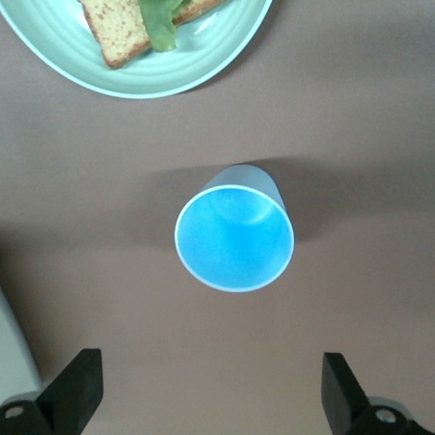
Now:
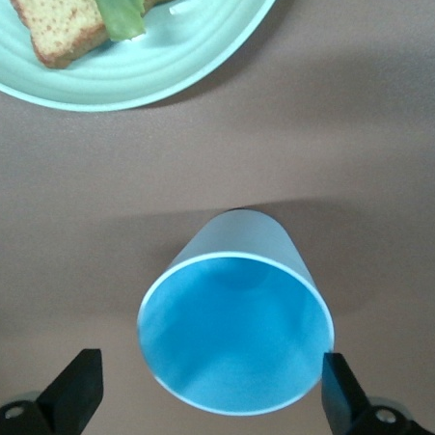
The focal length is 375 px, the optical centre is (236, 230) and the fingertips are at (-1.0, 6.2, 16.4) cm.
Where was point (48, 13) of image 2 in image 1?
[113, 34]
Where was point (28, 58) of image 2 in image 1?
[98, 62]
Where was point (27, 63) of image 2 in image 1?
[96, 65]
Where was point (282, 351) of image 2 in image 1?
[266, 256]
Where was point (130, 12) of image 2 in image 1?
[167, 35]
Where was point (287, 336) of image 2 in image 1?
[271, 246]
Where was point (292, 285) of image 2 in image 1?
[274, 213]
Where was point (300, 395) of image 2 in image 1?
[275, 276]
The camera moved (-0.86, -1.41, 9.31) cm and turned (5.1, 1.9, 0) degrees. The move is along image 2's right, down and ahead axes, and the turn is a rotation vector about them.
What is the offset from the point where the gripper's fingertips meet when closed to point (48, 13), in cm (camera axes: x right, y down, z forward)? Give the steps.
In image 1: (113, 34)
Lens distortion: small
Corrected for the turn = (113, 34) rotated by (-5.1, -1.9, 0) degrees = (104, 73)
Shift in y = 73 - 13 = 60 px
Pixels from centre = 73 - 230 = -157 px
Depth = (focal length * move down - pixels from centre * move ahead) / shift = (375 * (-1.41) - (-157) * 9.31) / 60 = (-528.75 - (-1461.67)) / 60 = 932.92 / 60 = 15.5 cm
Right of the camera ~ -7.9 cm
Down from the camera ~ -9.1 cm
From the fingertips = (right, down, depth) - fingertips = (-7.9, -9.1, 15.5) - (-1.0, 6.2, 16.4) = (-6.9, -15.3, -0.9) cm
Would closing now pinch that exact spot? no
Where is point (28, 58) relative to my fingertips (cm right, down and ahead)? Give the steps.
In image 1: (98, 62)
Lens distortion: small
Corrected for the turn = (98, 62) rotated by (-5.1, -1.9, 0) degrees = (89, 99)
Shift in x = 89 - 28 = 61 px
Pixels from centre = 89 - 236 = -147 px
Depth = (focal length * move right - pixels from centre * move ahead) / shift = (375 * (-0.86) - (-147) * 9.31) / 61 = (-322.5 - (-1368.57)) / 61 = 1046.07 / 61 = 17.1 cm
Right of the camera ~ -9.6 cm
Down from the camera ~ -8.0 cm
From the fingertips = (right, down, depth) - fingertips = (-9.6, -8.0, 17.1) - (-1.0, 6.2, 16.4) = (-8.6, -14.2, 0.7) cm
Would closing now pinch that exact spot? no
